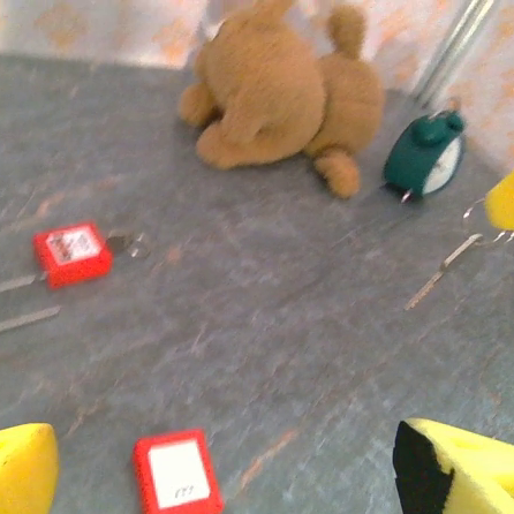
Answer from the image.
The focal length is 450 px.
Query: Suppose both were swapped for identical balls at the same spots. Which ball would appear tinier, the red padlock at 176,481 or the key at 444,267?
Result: the key
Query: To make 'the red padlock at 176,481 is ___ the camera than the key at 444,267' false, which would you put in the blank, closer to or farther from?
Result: farther from
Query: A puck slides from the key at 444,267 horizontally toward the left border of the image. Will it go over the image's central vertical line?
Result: yes
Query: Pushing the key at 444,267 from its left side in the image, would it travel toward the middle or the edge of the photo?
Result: the edge
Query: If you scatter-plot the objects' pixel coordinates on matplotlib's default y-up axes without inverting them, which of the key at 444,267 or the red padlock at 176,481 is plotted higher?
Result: the red padlock
